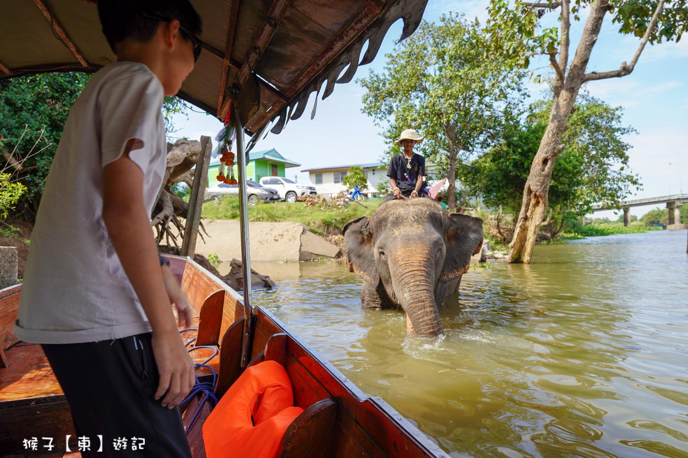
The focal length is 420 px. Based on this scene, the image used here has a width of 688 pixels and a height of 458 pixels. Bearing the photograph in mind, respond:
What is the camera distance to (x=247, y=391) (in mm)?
2273

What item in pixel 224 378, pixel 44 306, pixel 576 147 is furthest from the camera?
pixel 576 147

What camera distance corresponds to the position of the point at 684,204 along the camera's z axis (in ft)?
179

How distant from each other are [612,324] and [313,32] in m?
6.39

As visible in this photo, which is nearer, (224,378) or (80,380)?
(80,380)

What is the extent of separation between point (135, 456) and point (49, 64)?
12.8ft

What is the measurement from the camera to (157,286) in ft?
3.66

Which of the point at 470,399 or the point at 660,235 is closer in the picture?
the point at 470,399

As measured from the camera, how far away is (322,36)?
2504mm

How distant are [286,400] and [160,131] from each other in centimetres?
173

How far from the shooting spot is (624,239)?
1280 inches

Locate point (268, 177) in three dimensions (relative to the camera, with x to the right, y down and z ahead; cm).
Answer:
(-561, -385, 3114)

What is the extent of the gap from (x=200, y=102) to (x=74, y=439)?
2933 millimetres

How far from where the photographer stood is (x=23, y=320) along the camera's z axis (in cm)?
114

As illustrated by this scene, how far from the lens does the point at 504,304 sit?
812cm

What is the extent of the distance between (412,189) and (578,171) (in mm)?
17802

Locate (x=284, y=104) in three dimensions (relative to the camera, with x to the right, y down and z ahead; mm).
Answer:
(-465, -971, 3270)

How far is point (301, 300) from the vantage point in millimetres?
8797

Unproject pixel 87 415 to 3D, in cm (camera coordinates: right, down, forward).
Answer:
(-71, 52, 116)

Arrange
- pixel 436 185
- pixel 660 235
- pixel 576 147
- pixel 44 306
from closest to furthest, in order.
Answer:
pixel 44 306 → pixel 436 185 → pixel 576 147 → pixel 660 235

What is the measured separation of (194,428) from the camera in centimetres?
245

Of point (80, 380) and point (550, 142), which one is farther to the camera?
point (550, 142)

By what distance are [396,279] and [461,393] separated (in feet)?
6.55
